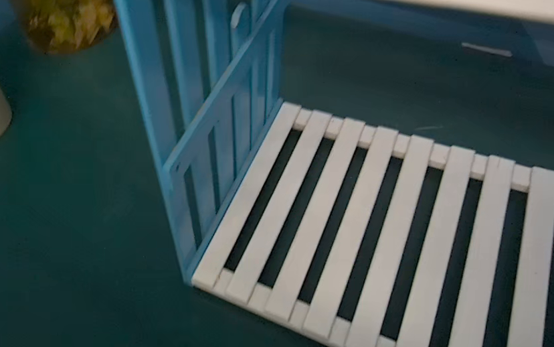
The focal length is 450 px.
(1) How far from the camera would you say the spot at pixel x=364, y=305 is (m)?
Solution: 0.377 metres from the camera.
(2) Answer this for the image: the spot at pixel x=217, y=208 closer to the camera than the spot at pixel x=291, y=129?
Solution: yes
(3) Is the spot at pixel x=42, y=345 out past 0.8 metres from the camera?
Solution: no
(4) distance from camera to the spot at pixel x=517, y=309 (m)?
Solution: Depth: 0.385 metres.
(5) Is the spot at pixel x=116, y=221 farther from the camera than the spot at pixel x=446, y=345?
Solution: yes
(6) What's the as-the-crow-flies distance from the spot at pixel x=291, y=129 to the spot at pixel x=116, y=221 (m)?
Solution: I'd say 0.205 metres.
